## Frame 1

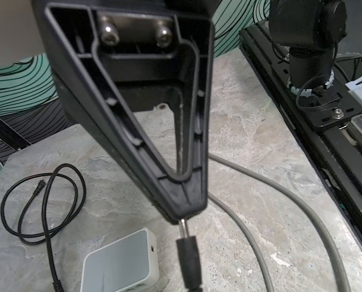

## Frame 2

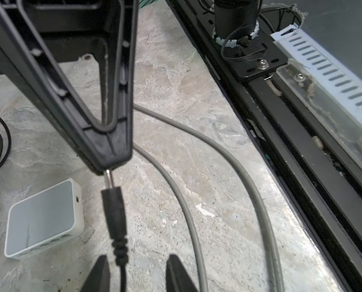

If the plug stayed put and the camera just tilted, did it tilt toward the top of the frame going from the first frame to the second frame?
No.
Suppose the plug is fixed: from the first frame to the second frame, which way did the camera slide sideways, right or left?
Right.
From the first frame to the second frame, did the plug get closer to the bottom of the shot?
No.
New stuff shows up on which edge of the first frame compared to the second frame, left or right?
Left.
